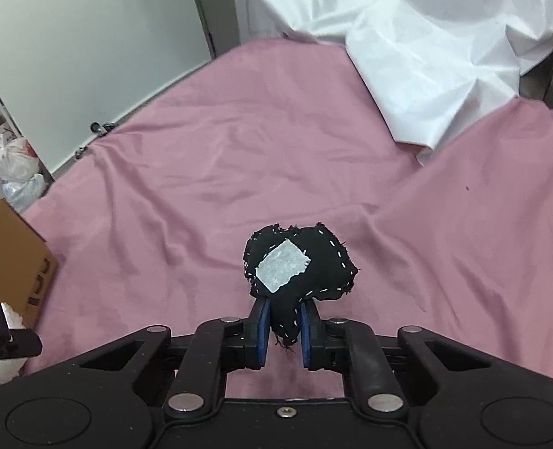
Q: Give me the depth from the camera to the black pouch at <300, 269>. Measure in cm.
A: 13.9
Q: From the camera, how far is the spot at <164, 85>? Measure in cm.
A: 136.4
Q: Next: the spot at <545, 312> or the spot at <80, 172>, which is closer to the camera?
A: spot at <545, 312>
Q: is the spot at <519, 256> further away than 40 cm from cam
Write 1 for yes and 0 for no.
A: 0
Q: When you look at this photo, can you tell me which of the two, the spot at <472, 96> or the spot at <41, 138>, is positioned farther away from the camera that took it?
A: spot at <41, 138>
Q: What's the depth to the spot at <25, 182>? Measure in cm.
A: 106.3
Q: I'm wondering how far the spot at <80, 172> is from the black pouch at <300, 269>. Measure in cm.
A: 35.0
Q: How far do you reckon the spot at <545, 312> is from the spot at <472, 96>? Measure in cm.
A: 21.1
